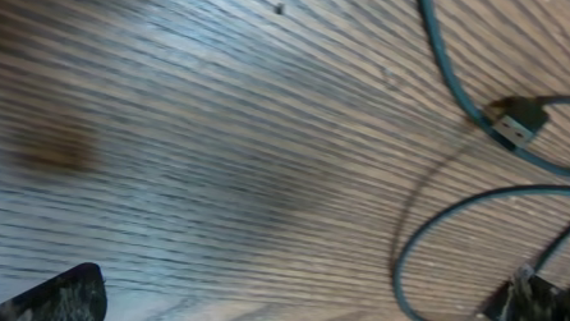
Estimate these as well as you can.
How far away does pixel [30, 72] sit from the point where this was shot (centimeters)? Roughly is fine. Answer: 10 cm.
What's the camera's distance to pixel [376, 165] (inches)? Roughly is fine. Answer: 6 in.
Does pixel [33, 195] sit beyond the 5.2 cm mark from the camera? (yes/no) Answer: Yes.
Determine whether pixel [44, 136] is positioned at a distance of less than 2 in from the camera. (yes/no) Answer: No.
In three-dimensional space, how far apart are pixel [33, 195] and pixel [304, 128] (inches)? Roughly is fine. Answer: 3 in.
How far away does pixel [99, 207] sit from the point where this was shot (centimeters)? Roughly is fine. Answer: 12 cm.
